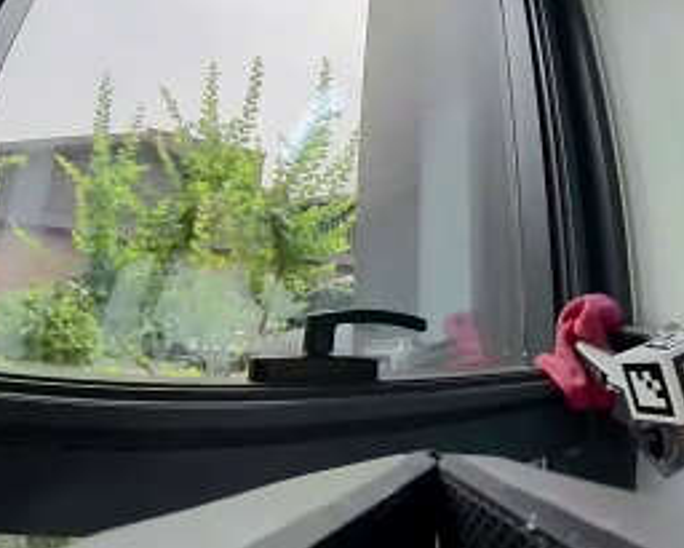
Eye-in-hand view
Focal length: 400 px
What depth would a depth sensor at the camera report for the spot at pixel (308, 279)? I need it in inches. A rough figure will do. Leave out the unit.
Answer:
17
closer to camera: the spot at pixel (562, 249) or the spot at pixel (257, 404)?
Answer:
spot at pixel (257, 404)
From where the camera stands, is the spot at pixel (583, 102) or the spot at pixel (116, 469) closer?
Answer:
spot at pixel (116, 469)
I'd like the distance from the camera to the spot at pixel (517, 30). I need it in inches. A rough figure will do. Leave out the unit.
Answer:
22
Estimate depth: the spot at pixel (300, 44). I need it in inches. A rough figure will do. Leave out the unit.
Answer:
18
I want to know how far the spot at pixel (300, 44) is from the spot at pixel (308, 279). I need it in inches. A rough figure will do. Leave out the unit.
Answer:
11
